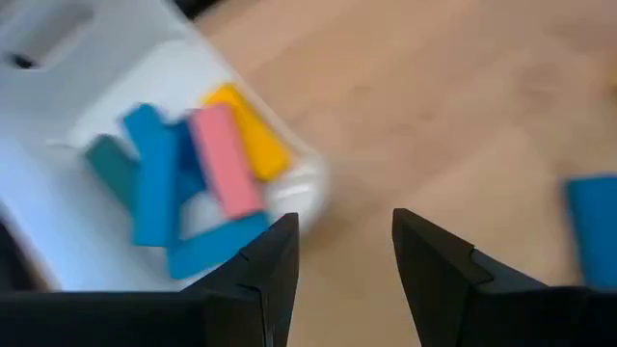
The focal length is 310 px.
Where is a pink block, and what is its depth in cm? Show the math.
Location: (215, 134)
Edges: (205, 108), (242, 215)
Size in the image = √((242 − 205)² + (215 − 108)²) = 113 px
Physical size ≈ 7.6 cm
Depth = focal length × physical size ÷ size in the image = 310 × 7.6 ÷ 113 = 20.8 cm
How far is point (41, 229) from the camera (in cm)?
16.8
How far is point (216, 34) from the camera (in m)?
0.247
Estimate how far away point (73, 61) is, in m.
0.213
